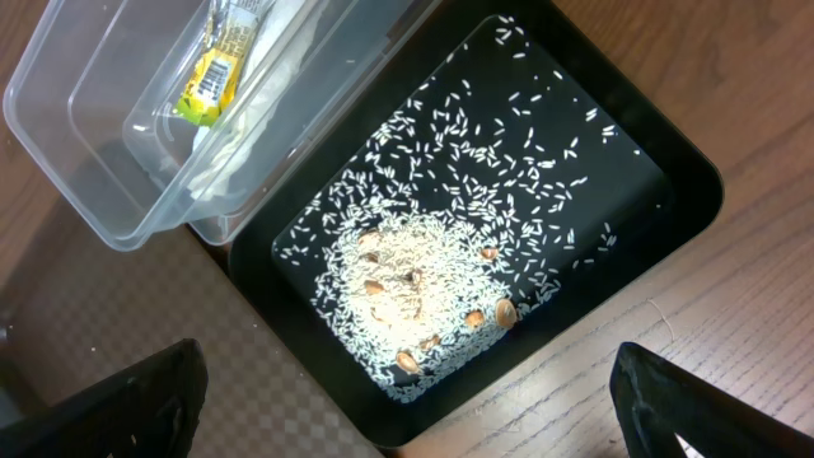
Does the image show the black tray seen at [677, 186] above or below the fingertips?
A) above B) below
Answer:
A
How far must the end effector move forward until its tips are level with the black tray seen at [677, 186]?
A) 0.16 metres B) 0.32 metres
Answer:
A
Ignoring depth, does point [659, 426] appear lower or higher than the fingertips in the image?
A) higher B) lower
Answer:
B
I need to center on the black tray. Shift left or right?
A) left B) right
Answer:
B
